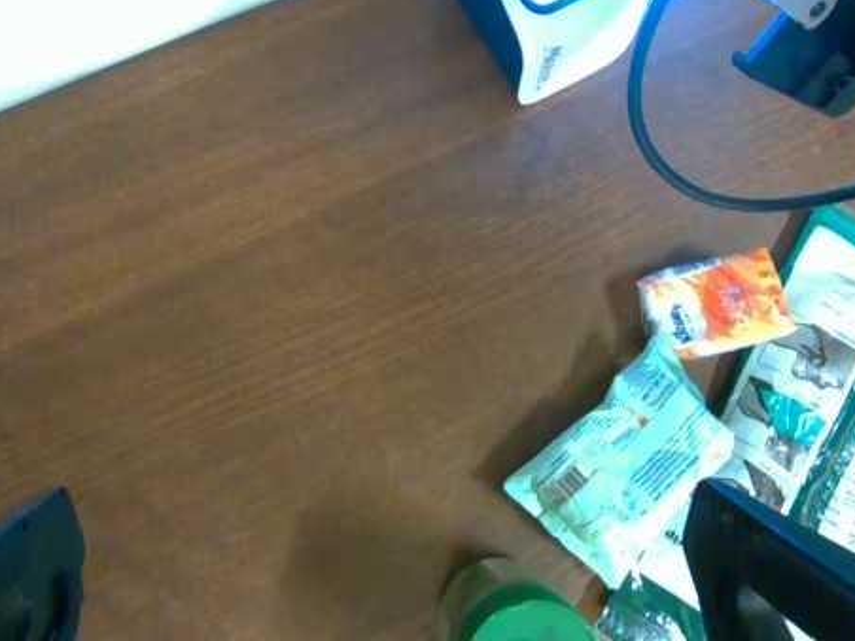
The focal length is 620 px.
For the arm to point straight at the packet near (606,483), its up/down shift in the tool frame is 16.7 cm down.
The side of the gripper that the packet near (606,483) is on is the right.
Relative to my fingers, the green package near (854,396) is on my right.
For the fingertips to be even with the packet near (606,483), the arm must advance 19.1 cm.
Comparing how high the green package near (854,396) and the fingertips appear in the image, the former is higher.
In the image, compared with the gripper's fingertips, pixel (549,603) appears lower.
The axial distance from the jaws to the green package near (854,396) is 23.2 cm.
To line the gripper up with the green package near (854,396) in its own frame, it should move 27.9 cm right and 13.7 cm down.
